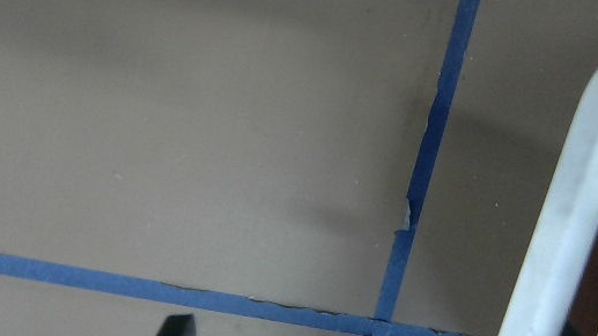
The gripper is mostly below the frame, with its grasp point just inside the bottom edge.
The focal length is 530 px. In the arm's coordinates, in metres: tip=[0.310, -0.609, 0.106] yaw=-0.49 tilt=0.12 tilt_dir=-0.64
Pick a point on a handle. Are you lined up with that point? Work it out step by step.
Handle: pixel (591, 231)
Where the gripper would land: (315, 221)
Gap right in the image ≈ 0.060 m
Gap up in the image ≈ 0.032 m
Image right, in the arm's axes = (cos(yaw), sin(yaw)) = (cos(-0.49), sin(-0.49)) = (0.882, -0.471)
Image up, in the arm's axes = (-sin(yaw), cos(yaw)) = (0.471, 0.882)
Move = gap right × image right + gap up × image up = 0.060 × (0.882, -0.471) + 0.032 × (0.471, 0.882) = (0.068, 0.000) m
New position = tip + move = (0.310, -0.609) + (0.068, 0.000) = (0.378, -0.609) m
Length of the move = √(0.068² + 0.000²) = 0.068 m
Lined up (within 0.02 m)? 0.068 ≥ 0.02, so no
